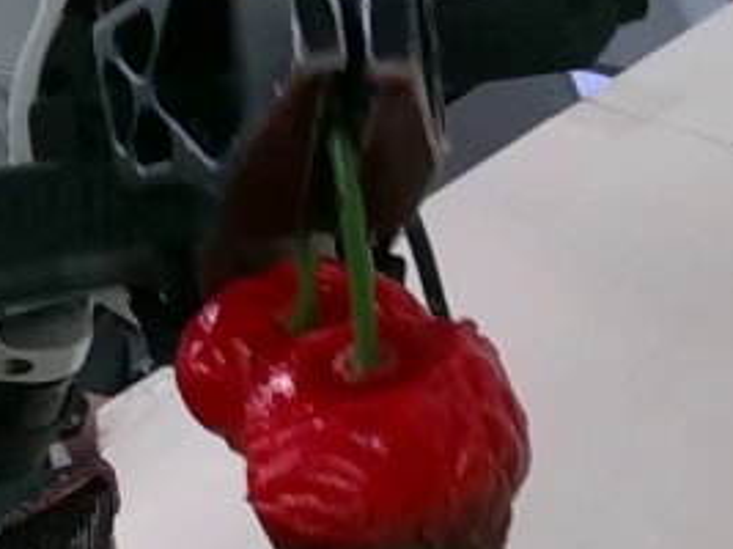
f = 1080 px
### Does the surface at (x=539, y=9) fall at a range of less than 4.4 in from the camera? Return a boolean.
false

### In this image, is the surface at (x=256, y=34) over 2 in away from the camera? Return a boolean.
true

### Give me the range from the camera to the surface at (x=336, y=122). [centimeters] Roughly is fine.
approximately 9 cm

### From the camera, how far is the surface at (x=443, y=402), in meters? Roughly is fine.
approximately 0.09 m

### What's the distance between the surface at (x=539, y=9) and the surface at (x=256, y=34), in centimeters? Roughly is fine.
approximately 8 cm

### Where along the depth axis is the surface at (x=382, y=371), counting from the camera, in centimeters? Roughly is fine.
approximately 9 cm

